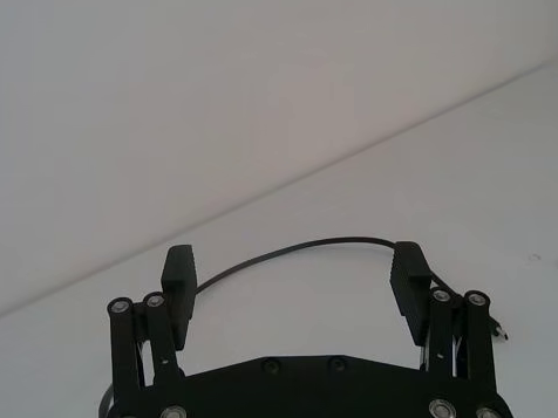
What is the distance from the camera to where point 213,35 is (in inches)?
16.82

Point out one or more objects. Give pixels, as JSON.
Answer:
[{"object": "cable", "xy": [303, 245]}]

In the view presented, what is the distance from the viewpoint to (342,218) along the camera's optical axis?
43.9cm

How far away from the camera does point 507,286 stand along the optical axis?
1.053ft

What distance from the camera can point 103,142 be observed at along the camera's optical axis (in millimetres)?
408

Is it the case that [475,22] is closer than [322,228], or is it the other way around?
[322,228]

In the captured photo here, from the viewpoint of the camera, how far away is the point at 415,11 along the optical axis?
21.44 inches

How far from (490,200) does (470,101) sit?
0.273 m

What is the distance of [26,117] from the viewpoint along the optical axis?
0.368 m

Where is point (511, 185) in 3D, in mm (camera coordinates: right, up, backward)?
(220, 22, -435)

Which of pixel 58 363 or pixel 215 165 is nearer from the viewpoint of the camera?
pixel 58 363

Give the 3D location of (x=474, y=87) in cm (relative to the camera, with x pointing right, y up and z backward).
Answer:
(27.4, 17.1, -64.7)

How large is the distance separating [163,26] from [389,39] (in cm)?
27.1

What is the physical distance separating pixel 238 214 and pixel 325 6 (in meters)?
0.235

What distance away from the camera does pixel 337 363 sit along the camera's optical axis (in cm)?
10.8

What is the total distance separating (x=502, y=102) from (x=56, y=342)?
0.599 meters

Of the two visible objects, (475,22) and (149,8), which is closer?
(149,8)

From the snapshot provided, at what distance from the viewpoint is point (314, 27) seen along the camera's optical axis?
1.582 ft
